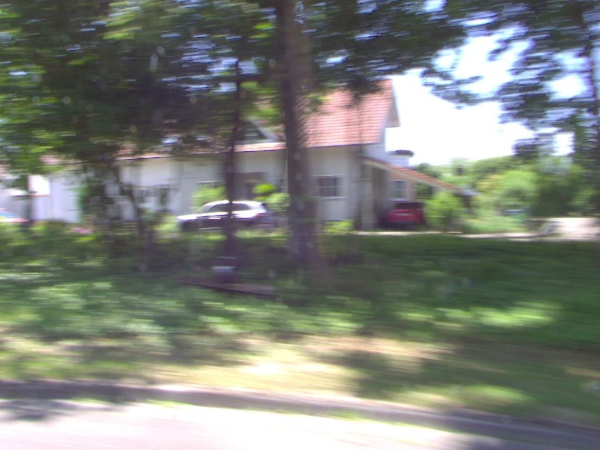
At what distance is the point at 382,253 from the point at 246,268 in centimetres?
364

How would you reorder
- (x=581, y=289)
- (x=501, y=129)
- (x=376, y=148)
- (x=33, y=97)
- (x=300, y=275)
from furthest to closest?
(x=376, y=148), (x=501, y=129), (x=33, y=97), (x=300, y=275), (x=581, y=289)

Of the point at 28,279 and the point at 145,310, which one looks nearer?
the point at 145,310

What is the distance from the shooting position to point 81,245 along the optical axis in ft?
53.1

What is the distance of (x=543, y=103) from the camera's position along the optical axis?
13.2 m

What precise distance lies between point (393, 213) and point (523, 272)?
18.2 metres

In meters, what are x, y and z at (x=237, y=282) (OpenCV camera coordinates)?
(-0.97, 0.85, 8.23)

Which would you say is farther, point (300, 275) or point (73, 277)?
point (73, 277)

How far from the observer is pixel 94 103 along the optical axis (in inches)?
353

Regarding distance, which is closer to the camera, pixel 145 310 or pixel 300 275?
pixel 145 310

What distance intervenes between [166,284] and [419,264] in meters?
4.88

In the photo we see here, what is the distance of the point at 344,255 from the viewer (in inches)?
450

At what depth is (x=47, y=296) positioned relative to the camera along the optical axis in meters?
7.62

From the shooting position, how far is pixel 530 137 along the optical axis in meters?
13.2

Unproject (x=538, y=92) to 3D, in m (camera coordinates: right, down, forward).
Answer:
(5.45, -2.94, 12.90)

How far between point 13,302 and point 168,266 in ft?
12.2

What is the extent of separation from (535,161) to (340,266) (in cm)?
596

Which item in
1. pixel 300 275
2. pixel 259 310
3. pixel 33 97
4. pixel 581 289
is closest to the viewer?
pixel 259 310

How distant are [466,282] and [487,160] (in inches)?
1294

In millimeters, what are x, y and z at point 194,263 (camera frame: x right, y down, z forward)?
(-2227, 768, 11142)

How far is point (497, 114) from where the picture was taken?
12.8m

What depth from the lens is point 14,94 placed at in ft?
34.4

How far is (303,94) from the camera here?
20.8ft
